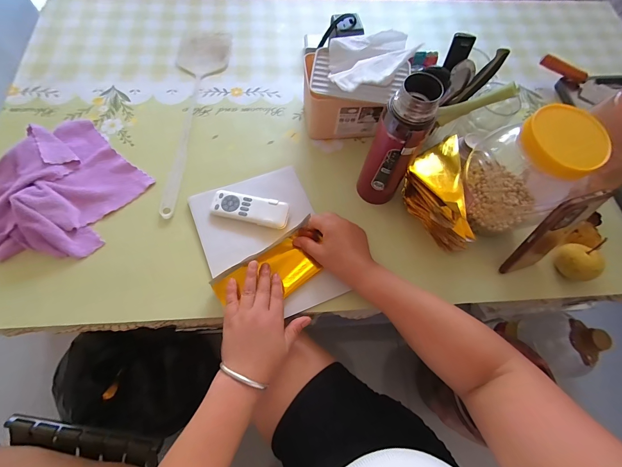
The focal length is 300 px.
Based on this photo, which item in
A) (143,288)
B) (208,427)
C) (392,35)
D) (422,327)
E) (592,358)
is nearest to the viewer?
(208,427)

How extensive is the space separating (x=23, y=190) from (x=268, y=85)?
1.505ft

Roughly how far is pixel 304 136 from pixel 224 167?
163mm

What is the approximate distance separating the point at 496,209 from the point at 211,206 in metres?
0.461

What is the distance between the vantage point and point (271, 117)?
597mm

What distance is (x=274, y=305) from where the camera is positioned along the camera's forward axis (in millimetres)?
411

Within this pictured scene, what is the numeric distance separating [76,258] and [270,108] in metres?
0.430

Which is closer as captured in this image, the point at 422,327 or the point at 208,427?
the point at 208,427

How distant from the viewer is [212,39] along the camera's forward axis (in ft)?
2.207

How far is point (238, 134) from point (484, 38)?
24.20 inches

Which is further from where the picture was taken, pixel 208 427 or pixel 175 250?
pixel 175 250

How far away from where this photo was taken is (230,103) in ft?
1.986

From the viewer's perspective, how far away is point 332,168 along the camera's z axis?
55.5 cm

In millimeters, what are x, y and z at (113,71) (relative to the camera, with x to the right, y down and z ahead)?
(-412, -337, 624)

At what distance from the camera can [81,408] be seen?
64.8cm

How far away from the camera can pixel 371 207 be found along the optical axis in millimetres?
529

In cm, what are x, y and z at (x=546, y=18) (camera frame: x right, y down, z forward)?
(58.8, -53.5, 76.3)

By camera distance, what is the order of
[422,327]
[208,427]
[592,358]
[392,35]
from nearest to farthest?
1. [208,427]
2. [422,327]
3. [392,35]
4. [592,358]

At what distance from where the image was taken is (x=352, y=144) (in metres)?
0.577

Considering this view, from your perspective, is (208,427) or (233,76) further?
(233,76)

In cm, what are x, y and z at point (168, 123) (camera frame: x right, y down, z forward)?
(-27.4, -21.1, 57.4)

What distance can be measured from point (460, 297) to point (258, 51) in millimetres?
644

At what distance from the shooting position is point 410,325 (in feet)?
1.250
